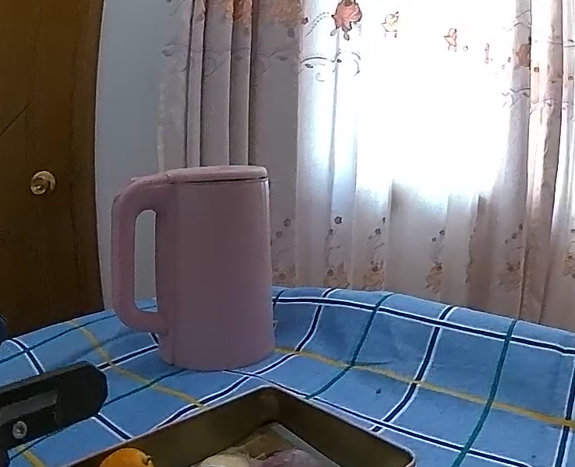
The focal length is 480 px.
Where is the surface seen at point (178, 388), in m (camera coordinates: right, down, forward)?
(-0.111, 0.149, 0.450)

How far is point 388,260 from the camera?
1334 mm

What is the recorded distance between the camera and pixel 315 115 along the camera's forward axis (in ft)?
3.842

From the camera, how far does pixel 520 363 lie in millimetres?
410

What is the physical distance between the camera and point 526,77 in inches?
50.80

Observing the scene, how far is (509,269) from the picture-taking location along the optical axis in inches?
54.64

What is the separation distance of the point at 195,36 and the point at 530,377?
0.966 meters

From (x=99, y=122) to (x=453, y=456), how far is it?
3.516 feet

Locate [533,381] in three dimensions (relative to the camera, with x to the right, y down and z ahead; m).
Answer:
(0.231, 0.133, 0.392)

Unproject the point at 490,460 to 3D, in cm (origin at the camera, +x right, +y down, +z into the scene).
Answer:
(15.7, 17.2, 31.5)

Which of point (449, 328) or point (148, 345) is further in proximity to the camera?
point (148, 345)

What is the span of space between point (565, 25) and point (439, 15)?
0.536 meters

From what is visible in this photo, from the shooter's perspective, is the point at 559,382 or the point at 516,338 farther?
the point at 516,338

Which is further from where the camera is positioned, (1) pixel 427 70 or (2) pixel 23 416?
(1) pixel 427 70

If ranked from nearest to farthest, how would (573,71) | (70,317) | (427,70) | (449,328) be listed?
(449,328) < (70,317) < (427,70) < (573,71)

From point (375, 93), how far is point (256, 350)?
88.5 centimetres

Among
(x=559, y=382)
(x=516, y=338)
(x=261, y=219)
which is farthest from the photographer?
(x=261, y=219)

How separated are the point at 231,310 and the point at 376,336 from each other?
0.528 feet

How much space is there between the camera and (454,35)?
125.6cm

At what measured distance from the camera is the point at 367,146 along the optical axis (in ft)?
4.028

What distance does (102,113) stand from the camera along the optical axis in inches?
42.88

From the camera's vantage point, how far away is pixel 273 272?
1189mm

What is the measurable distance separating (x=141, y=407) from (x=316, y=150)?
34.61 inches
